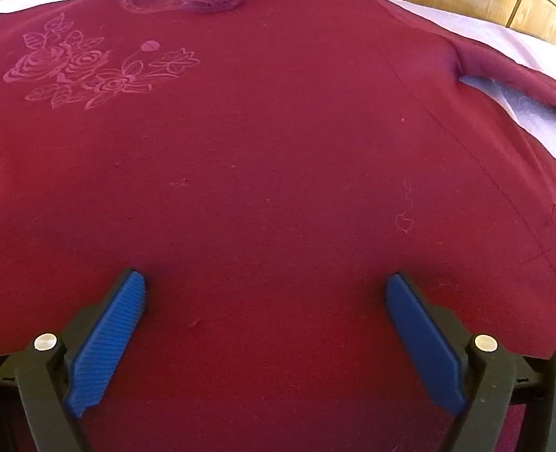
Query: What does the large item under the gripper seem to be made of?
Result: It seems to be made of soft fabric.
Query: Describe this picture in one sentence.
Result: A dark red top with a floral design near the neckline is laid out on a pale surface, with two gripper fingers reaching in from the bottom of the view.
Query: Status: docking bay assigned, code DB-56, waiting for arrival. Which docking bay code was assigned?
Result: DB-56
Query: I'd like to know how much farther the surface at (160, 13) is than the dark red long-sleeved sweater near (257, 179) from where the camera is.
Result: 2.5 inches
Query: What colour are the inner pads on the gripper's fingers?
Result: Blue
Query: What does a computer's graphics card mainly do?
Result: It produces the images shown on the screen.
